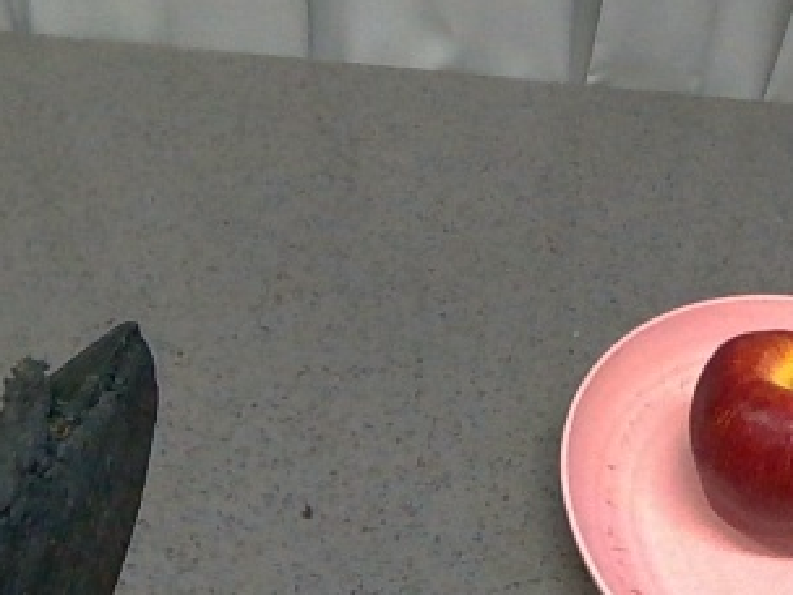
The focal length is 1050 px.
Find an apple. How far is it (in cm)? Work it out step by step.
Pixel: (789, 416)
Opposite edges: (791, 332), (791, 549)
Size in pixels = 549 - 332 = 217 px
Actual size ≈ 8.3 cm
Distance from the camera = focal length × actual size / size in pixels = 1050 × 8.3 / 217 = 40.2 cm
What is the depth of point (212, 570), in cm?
39.8
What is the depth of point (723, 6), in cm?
71.9
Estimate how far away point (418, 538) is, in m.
0.416
